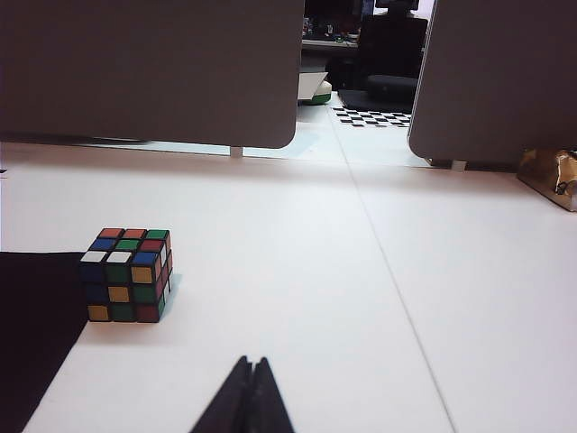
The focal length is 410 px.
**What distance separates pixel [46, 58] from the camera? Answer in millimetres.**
639

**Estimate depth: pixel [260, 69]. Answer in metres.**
0.652

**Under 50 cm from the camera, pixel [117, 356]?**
yep

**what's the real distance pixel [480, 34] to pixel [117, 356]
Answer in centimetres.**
65.8

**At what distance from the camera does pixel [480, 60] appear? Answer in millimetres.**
657

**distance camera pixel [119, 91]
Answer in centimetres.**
66.7

